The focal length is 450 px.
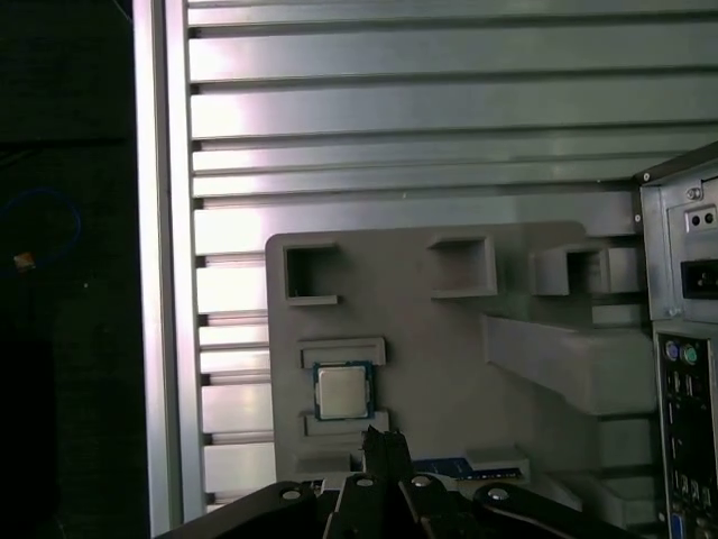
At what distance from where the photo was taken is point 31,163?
1149 millimetres

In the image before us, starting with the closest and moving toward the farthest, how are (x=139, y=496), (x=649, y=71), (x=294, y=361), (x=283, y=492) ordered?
(x=283, y=492) < (x=294, y=361) < (x=649, y=71) < (x=139, y=496)

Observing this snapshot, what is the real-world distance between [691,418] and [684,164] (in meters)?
0.153

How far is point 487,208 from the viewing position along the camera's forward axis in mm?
306

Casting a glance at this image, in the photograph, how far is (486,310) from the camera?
298mm

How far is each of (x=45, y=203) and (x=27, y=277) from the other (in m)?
0.198

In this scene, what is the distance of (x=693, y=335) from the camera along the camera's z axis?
0.261 metres

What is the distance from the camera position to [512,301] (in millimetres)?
299

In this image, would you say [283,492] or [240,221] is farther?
[240,221]

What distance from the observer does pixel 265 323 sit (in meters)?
0.301

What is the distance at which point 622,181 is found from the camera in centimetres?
31.2

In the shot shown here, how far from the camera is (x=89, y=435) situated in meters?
1.119

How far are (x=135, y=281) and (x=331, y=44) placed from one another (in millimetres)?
1017

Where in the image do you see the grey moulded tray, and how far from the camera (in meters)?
[449, 359], 0.296 meters

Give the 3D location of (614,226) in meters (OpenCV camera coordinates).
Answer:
(0.179, -0.034, 0.309)

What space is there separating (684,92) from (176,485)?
1.474 ft

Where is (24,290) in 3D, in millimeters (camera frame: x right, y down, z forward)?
(-869, 40, 1137)

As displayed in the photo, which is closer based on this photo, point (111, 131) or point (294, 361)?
point (294, 361)
